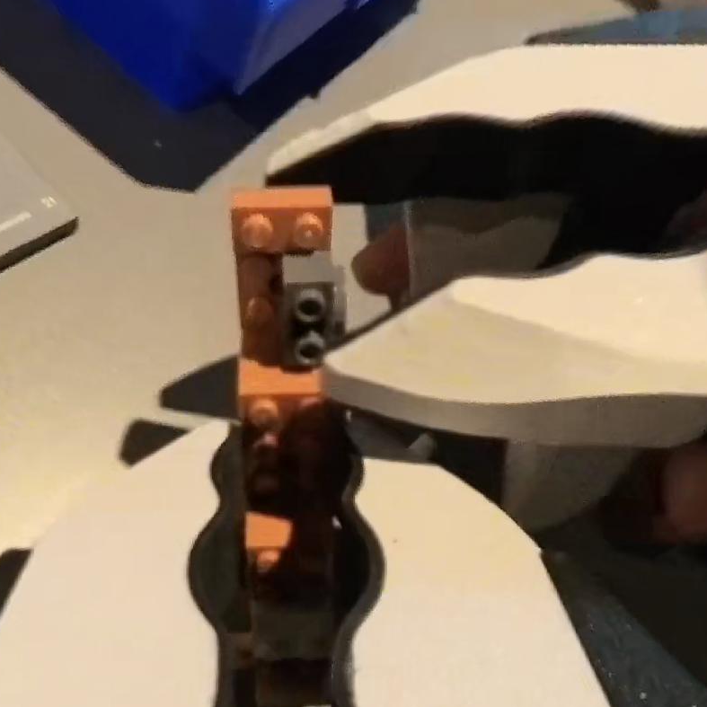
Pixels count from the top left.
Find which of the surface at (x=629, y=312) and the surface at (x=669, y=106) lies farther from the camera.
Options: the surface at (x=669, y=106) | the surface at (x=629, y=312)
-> the surface at (x=669, y=106)
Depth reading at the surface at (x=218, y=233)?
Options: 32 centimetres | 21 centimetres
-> 21 centimetres
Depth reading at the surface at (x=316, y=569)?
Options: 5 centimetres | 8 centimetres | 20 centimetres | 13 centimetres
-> 13 centimetres
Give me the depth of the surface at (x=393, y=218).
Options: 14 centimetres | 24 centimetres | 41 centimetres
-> 24 centimetres
